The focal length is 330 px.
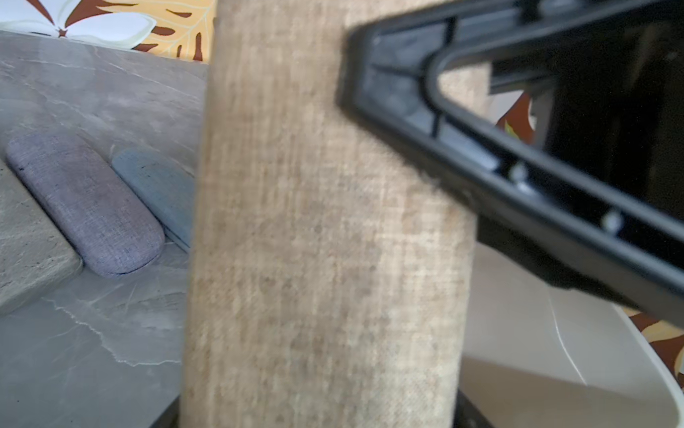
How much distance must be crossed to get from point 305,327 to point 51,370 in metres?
0.271

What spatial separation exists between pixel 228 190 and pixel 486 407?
13.10 inches

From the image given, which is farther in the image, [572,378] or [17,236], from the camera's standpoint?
[572,378]

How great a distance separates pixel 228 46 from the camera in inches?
2.49

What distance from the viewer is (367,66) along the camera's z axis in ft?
0.188

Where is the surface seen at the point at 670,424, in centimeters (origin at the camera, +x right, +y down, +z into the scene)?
(21.6, 13.1, 23.7)

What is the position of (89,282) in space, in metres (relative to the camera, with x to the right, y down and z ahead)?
(-0.212, 0.054, 0.265)

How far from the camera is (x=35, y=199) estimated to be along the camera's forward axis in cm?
26.0

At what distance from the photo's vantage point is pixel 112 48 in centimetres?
46.6

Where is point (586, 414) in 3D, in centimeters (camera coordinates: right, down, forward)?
(18.8, 14.5, 27.1)

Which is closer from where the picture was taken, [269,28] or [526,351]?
[269,28]

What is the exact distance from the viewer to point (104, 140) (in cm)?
35.0

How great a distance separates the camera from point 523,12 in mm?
54

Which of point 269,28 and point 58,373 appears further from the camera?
point 58,373

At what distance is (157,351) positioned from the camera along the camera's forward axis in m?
0.262

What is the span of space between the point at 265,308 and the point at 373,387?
25 millimetres

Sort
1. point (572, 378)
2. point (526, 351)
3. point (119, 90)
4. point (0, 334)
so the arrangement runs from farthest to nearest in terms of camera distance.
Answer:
point (119, 90), point (526, 351), point (572, 378), point (0, 334)

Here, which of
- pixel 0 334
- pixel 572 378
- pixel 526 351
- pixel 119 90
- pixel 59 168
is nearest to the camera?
pixel 0 334

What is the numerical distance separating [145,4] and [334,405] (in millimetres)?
559

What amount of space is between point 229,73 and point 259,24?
0.033 feet

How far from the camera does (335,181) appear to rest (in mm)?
61

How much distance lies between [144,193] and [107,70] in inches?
8.63

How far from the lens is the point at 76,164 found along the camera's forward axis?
28.2 cm
